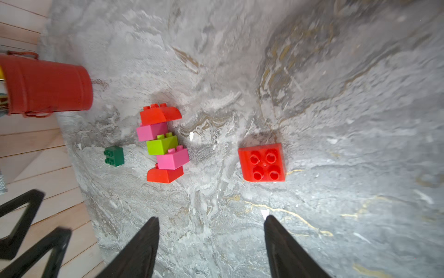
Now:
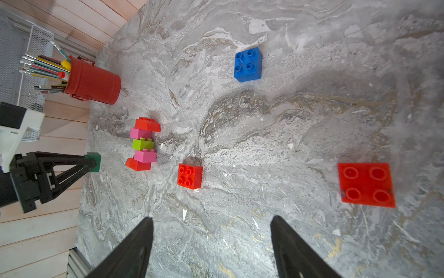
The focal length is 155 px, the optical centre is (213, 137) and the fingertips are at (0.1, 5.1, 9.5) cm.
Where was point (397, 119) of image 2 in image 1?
out of view
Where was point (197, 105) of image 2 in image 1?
[239, 53]
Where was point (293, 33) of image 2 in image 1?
out of view
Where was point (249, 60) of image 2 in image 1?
out of view
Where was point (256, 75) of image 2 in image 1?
out of view
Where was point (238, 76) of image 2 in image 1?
out of view
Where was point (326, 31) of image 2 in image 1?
out of view
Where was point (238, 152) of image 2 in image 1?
[355, 97]
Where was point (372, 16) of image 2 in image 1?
out of view
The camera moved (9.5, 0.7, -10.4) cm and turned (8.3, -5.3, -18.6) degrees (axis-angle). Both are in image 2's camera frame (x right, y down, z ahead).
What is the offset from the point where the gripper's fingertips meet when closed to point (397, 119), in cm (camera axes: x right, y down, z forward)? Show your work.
Match in image 1: out of view, so can't triangulate
Depth ≈ 13.5 cm
Right of the camera ≈ 16.1 cm
Down from the camera ≈ -1.4 cm
Offset = (right, down, depth) - fingertips = (16.1, -1.4, 13.5) - (0.1, 5.1, 9.5) = (16.0, -6.5, 4.0) cm
Between the fingers? no
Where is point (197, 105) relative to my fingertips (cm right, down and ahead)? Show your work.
Match in image 1: (239, 53)
Lens distortion: small
Without the rotation = (239, 53) rotated by (-8.3, 5.3, 18.6) degrees = (273, 92)
Disparity in x = 273 - 197 = 76 px
Pixels from centre = 273 - 213 = 60 px
Depth = (focal length · move right - pixels from centre · move ahead) / disparity = (155 · 9.5 - 60 · (-10.4)) / 76 = (1472.5 - (-624)) / 76 = 2096.5 / 76 = 27.6 cm
Right of the camera ≈ -2.8 cm
Down from the camera ≈ -5.1 cm
Offset = (right, down, depth) - fingertips = (-2.8, -5.1, 27.6) - (0.1, 5.1, 9.5) = (-2.9, -10.2, 18.1) cm
Between the fingers? no
